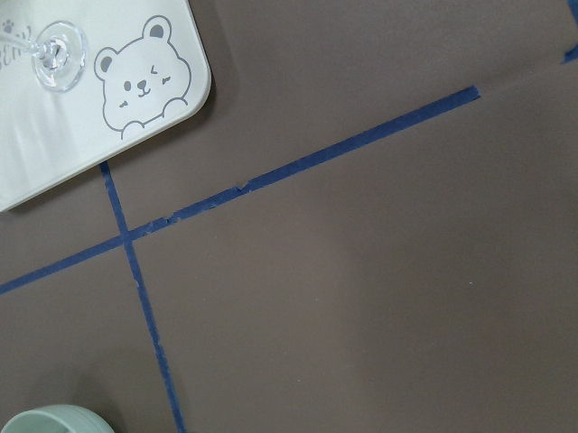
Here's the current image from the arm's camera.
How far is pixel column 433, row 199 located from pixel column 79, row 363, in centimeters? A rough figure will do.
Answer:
38 cm
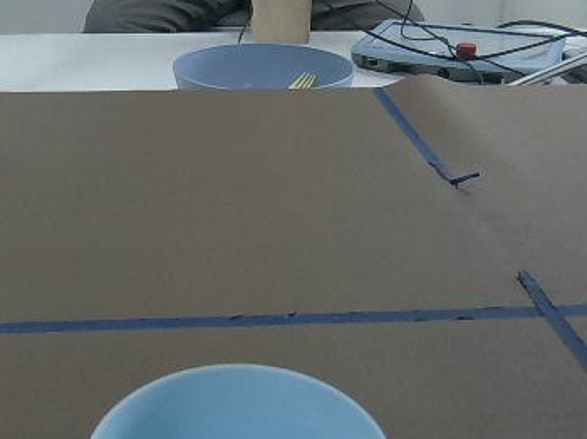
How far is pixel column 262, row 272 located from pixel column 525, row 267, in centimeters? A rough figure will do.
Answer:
15 cm
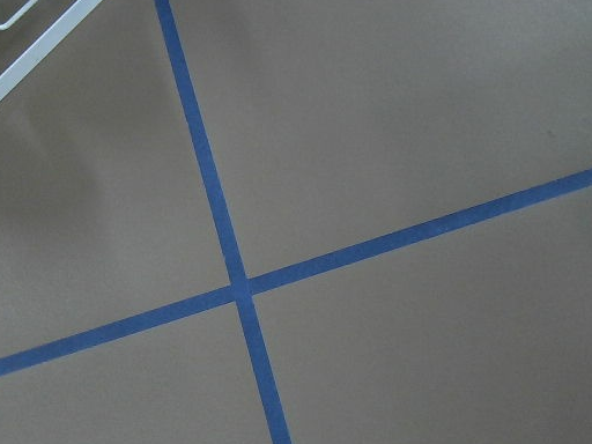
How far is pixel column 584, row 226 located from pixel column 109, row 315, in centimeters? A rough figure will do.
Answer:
28 cm
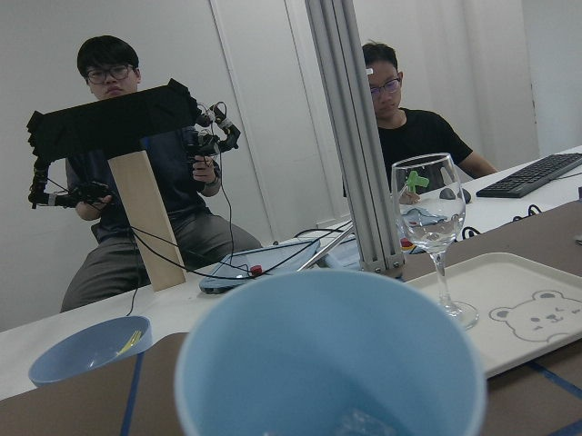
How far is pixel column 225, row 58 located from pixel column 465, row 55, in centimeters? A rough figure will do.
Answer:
137 cm
